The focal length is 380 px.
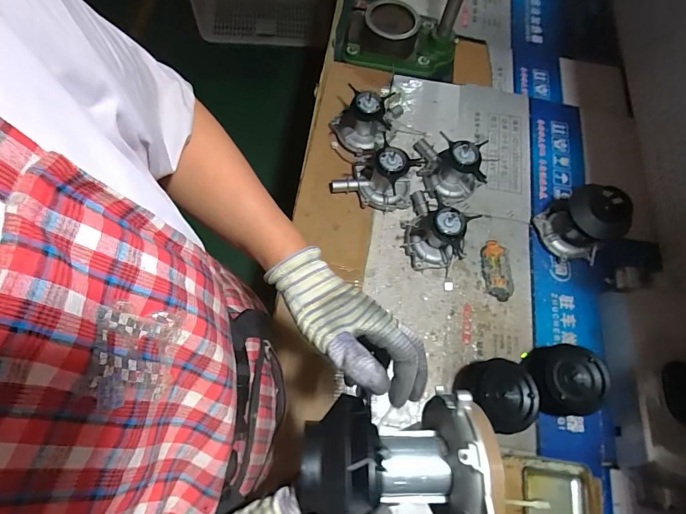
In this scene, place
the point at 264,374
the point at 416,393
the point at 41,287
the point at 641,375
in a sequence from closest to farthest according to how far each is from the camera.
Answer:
the point at 41,287 < the point at 416,393 < the point at 264,374 < the point at 641,375

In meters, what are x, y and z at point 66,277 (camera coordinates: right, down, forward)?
(-0.109, 0.008, 0.150)

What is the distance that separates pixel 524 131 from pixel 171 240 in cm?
86.7

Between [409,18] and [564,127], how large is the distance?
0.43m

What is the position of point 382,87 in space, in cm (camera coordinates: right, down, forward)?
(9.2, -40.0, 89.9)

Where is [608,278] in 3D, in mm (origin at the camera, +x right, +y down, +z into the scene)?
(515, 42, 739)

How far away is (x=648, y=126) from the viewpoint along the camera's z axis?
83.5cm

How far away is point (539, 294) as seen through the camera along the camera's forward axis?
28.63 inches

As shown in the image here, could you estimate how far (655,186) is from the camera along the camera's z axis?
2.659ft

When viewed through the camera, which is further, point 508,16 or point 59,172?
point 508,16

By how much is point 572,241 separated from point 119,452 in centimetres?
79.7

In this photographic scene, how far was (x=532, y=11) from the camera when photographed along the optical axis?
1011 millimetres

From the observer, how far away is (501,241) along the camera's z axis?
2.513ft

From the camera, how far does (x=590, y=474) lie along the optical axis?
60.3 centimetres

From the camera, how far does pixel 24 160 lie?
0.14 meters

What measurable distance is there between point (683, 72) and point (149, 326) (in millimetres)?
1106

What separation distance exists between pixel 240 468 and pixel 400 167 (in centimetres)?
53.6

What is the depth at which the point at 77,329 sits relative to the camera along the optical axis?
0.497ft

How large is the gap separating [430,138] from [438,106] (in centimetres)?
9.3

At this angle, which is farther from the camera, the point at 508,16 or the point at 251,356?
the point at 508,16

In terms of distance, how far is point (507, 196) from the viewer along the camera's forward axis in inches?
31.46

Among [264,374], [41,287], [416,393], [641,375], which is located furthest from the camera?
[641,375]
